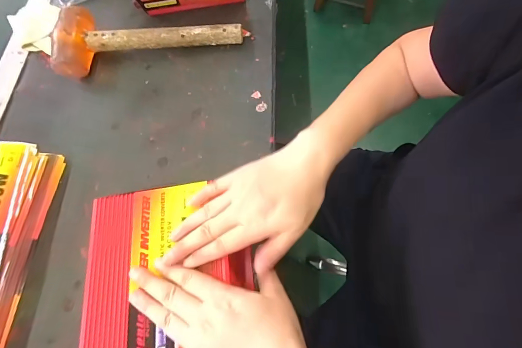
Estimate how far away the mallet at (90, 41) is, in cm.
48.1
